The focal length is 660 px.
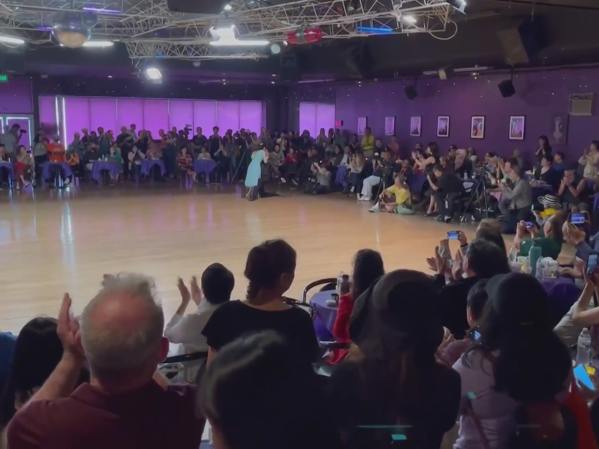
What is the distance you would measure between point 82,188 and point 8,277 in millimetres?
7673

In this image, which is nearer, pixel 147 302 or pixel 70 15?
pixel 147 302

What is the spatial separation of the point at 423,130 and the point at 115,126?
856 centimetres

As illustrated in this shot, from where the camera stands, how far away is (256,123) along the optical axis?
787 inches

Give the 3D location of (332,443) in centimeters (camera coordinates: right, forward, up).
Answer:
(6, 126, -42)

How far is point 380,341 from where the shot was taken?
1700 millimetres

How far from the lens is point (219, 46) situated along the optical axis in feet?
47.1

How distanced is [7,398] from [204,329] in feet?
2.14

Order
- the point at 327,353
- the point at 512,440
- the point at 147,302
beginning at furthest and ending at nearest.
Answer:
1. the point at 327,353
2. the point at 512,440
3. the point at 147,302

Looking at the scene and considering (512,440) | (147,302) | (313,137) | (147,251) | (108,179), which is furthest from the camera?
(313,137)

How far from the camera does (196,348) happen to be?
2.97 m

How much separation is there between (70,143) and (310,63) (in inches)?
264

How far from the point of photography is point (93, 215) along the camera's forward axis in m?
9.84

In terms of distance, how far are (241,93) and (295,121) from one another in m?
1.77

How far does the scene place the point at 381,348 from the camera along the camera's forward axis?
5.55 ft

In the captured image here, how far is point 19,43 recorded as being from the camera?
12329 mm

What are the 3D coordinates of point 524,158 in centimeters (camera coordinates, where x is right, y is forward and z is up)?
(427, 1246, 125)

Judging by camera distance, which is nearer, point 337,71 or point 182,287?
point 182,287

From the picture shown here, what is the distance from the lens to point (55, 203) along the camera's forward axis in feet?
36.7

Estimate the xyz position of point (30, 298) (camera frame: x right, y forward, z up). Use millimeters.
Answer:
(-2213, 5445, -607)

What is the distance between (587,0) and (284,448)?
6.92 metres

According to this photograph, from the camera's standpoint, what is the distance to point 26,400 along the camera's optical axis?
6.24 ft

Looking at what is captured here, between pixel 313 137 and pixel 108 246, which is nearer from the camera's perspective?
pixel 108 246
